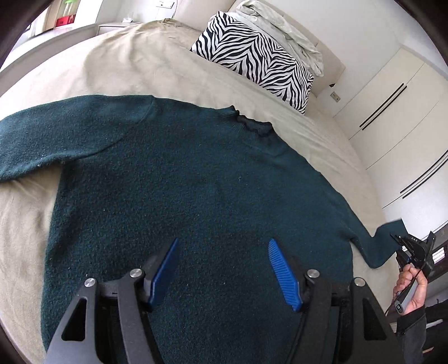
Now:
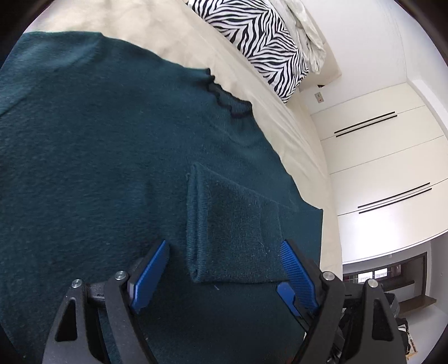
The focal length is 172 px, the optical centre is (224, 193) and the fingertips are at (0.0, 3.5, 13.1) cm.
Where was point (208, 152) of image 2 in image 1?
[249, 163]
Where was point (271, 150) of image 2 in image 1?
[297, 155]
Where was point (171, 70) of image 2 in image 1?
[209, 114]
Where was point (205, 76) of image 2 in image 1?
[232, 112]
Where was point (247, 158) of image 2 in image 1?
[278, 164]
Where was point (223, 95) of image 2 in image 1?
[248, 122]
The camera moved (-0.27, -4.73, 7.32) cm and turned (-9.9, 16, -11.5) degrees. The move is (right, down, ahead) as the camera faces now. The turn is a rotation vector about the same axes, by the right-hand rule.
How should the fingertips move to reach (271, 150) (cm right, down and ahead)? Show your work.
In image 1: (297, 155)
Lens distortion: too large to triangulate
Estimated depth ~ 28.8 cm
Right of the camera ~ 8.3 cm
Down from the camera ~ -7.6 cm
Offset = (right, down, depth) - fingertips = (8.3, -7.6, 28.8) - (0.0, 3.5, 13.1) = (8.3, -11.1, 15.7) cm
Would the fingertips close on that exact spot? no
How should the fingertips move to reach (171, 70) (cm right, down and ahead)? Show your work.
In image 1: (209, 114)
Lens distortion: too large to triangulate
Estimated depth ~ 15.2 cm
Right of the camera ~ -6.0 cm
Down from the camera ~ -13.9 cm
Offset = (right, down, depth) - fingertips = (-6.0, -13.9, 15.2) - (0.0, 3.5, 13.1) = (-6.0, -17.4, 2.1) cm
Would the fingertips close on that exact spot? no
